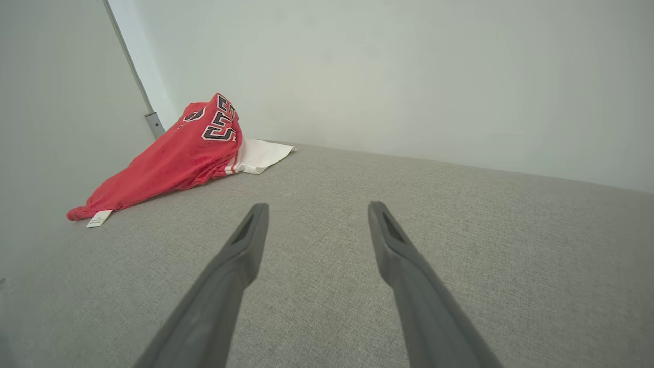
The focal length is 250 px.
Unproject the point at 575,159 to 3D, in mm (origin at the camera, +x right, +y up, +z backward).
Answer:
(433, 78, -416)

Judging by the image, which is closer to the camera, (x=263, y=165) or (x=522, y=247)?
(x=522, y=247)

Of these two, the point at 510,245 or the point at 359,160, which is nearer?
the point at 510,245

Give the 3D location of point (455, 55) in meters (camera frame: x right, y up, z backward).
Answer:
(0.232, 0.270, -0.442)

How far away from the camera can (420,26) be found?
0.450m

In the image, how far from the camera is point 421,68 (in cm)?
48.2

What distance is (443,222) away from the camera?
0.248m

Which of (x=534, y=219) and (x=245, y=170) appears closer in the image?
(x=534, y=219)

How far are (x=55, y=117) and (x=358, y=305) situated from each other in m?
1.101

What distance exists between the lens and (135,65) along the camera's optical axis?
0.900 metres

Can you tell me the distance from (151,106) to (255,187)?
93.1cm

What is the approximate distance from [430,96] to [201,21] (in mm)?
707

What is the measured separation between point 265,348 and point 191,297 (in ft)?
0.434

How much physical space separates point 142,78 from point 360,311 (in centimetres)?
118.5

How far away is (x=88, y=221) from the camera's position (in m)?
0.368

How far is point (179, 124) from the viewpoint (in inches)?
17.38

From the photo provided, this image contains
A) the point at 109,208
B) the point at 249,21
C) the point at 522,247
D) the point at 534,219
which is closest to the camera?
the point at 522,247

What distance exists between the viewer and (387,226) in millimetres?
94

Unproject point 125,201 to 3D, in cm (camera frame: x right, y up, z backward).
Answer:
(-30.9, 0.5, -37.4)

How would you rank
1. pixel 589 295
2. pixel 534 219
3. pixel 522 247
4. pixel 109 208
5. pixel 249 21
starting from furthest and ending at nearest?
pixel 249 21 > pixel 109 208 > pixel 534 219 > pixel 522 247 > pixel 589 295

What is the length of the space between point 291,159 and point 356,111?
0.250 meters

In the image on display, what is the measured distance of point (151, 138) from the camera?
98.8 cm

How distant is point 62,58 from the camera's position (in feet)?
2.377
